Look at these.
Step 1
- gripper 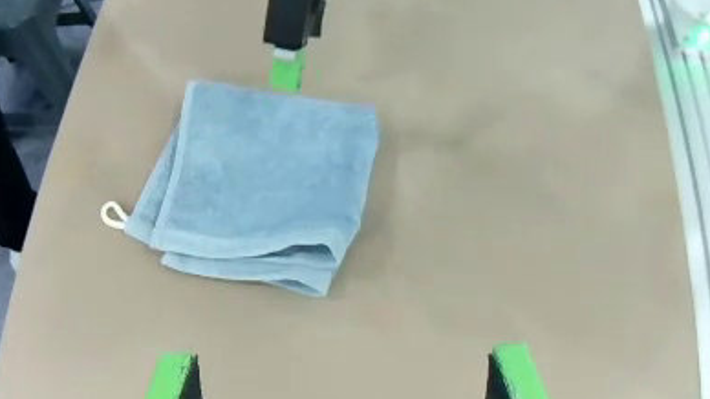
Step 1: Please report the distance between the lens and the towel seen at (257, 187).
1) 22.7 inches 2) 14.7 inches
1
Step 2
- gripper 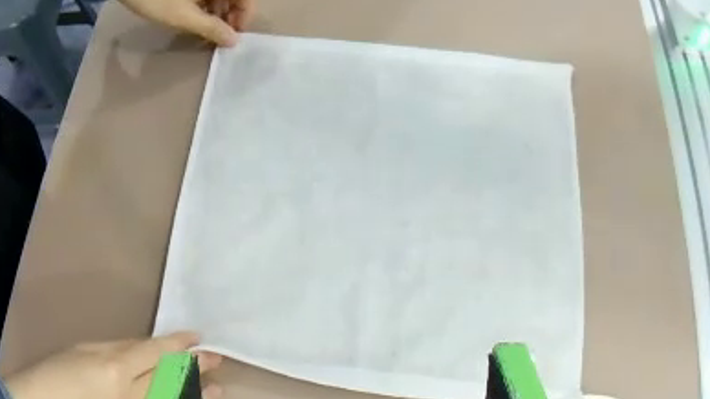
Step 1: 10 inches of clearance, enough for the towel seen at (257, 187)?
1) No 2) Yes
2
